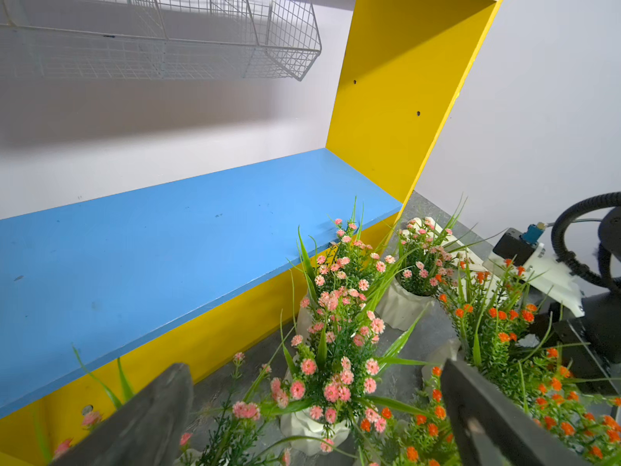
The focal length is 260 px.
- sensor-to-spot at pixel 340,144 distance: 49.7 cm
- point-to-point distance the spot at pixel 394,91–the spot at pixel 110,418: 43.7 cm
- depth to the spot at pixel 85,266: 25.8 cm
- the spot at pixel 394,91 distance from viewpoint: 38.5 cm
